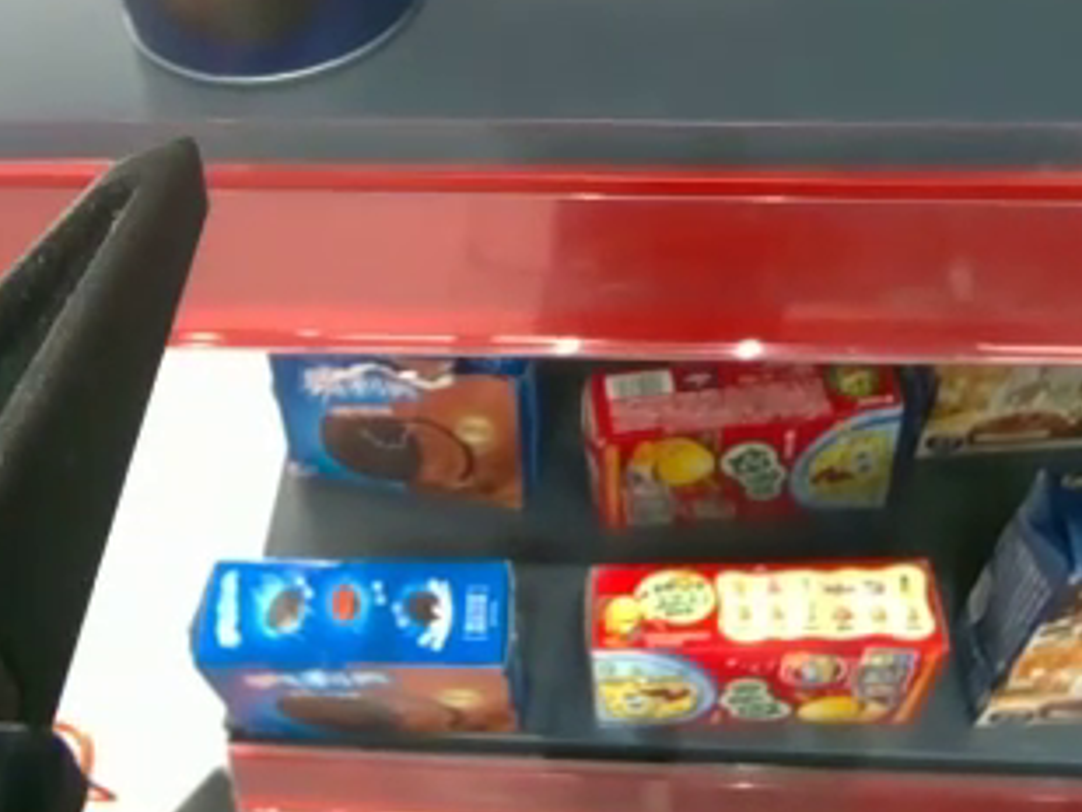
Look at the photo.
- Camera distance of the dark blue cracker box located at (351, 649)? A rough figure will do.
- 0.47 m
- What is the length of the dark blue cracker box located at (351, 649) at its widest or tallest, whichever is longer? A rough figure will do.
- 0.13 m
